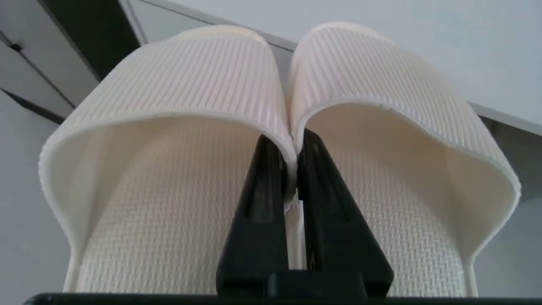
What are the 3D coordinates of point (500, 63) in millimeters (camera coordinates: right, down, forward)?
(250, -95, 297)

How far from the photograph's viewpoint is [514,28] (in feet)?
1.05

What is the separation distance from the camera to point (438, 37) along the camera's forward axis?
0.32m

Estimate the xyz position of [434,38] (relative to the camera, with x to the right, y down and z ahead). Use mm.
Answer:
(188, -130, 314)

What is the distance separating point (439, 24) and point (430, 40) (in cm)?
3.2

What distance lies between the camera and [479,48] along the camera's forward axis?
0.31 m

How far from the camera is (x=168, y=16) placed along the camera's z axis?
353 millimetres

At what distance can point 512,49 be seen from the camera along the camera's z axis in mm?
305

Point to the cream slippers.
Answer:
(170,110)

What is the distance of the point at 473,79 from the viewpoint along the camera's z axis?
0.949 ft

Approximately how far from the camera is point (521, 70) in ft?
0.97

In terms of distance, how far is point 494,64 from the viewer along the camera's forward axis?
0.975ft
